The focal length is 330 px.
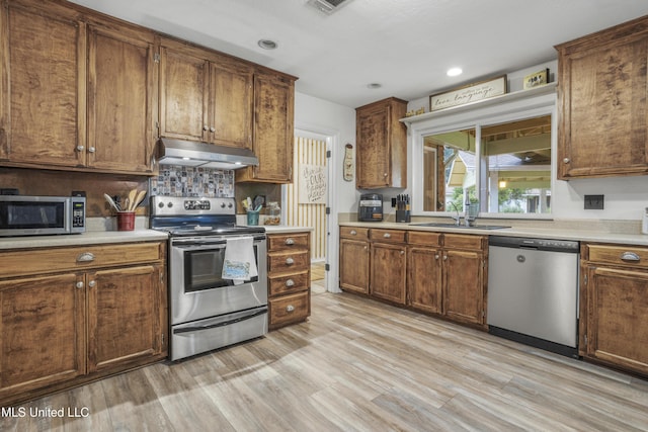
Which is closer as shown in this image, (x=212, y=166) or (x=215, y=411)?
(x=215, y=411)

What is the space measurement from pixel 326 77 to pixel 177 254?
2.31 metres

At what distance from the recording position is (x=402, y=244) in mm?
3531

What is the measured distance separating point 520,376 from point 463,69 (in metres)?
2.70

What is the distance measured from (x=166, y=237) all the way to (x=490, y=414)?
2.28 m

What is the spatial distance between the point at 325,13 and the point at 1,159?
2.27 m

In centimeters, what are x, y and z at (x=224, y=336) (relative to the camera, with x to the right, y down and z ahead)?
(-77, 94, 254)

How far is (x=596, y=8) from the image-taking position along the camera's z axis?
2207mm

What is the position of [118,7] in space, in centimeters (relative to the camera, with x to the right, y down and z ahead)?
(-141, -143, 224)

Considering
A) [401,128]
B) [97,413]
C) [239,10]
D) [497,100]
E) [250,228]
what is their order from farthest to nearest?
[401,128], [497,100], [250,228], [239,10], [97,413]

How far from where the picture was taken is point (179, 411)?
5.84 ft

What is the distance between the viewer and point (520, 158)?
3361 millimetres

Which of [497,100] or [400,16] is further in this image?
[497,100]

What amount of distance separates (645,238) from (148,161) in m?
3.57

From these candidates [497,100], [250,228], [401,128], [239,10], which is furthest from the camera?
[401,128]

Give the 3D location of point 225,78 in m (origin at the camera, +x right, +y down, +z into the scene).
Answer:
(-0.88, -1.23, 2.91)

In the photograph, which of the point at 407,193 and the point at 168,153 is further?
the point at 407,193

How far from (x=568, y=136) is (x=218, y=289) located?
3.08m

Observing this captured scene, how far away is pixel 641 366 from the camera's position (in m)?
2.08

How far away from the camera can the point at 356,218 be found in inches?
179

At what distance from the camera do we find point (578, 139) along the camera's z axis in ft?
8.64

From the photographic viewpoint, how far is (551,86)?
2.86 m

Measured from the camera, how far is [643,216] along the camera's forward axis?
2.50 m
